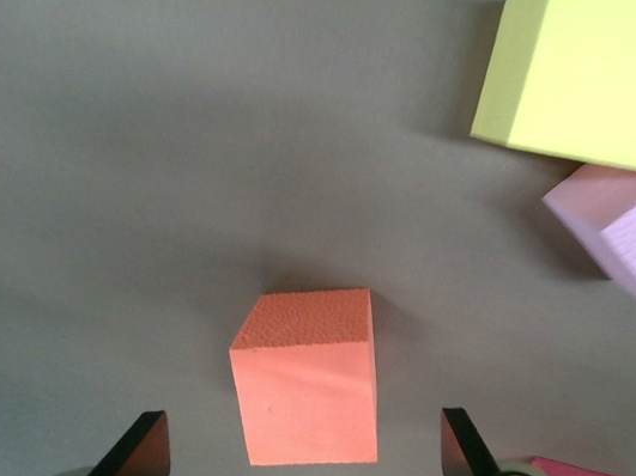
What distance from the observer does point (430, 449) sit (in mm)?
269

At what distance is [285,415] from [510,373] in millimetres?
132

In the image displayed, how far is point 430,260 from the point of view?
237 mm

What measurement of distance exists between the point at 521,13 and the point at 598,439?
23.5 centimetres

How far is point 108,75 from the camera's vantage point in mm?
228

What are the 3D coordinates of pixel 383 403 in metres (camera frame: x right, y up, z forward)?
(0.038, -0.096, 0.263)

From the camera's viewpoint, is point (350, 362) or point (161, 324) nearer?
point (350, 362)

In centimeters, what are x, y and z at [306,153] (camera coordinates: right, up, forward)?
(-0.6, 4.1, 22.9)

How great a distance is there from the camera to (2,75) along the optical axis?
234mm

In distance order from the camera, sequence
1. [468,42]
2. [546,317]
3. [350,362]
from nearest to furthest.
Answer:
[350,362] → [468,42] → [546,317]

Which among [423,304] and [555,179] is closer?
[555,179]

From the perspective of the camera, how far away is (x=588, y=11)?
0.146 meters

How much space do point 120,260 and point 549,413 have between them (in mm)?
254

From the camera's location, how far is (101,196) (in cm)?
24.5

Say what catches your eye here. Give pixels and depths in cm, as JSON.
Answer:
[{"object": "orange cube", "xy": [307, 376], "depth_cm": 19.1}]

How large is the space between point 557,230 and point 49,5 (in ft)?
0.874

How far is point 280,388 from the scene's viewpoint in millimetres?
193

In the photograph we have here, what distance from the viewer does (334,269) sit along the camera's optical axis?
24.4 cm
